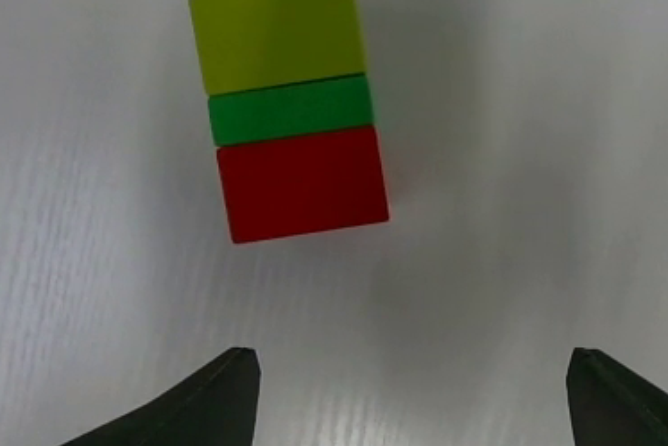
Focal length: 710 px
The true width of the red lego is 19 mm.
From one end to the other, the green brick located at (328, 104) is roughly 31 mm.
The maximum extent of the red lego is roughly 31 mm.
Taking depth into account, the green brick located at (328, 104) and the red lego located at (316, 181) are 15 mm apart.
